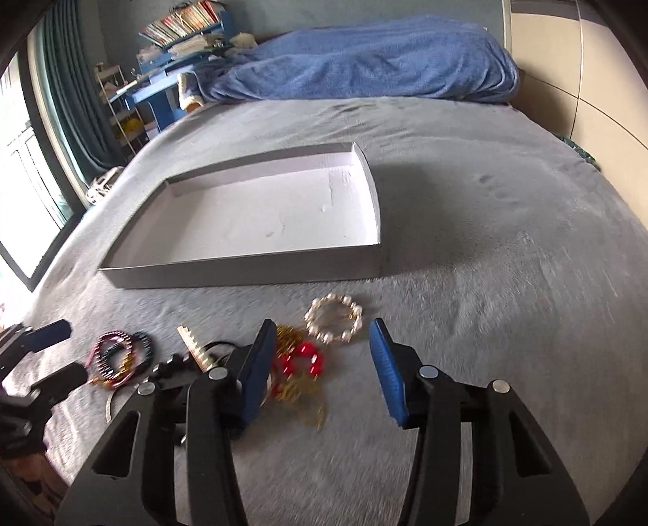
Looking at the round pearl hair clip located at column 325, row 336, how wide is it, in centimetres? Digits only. 3.9
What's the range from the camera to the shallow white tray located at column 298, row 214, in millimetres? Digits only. 254
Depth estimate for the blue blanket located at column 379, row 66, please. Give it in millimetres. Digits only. 666
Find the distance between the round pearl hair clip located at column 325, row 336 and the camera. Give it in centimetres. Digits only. 15.9
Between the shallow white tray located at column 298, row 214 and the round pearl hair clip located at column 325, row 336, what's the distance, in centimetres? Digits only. 14.0
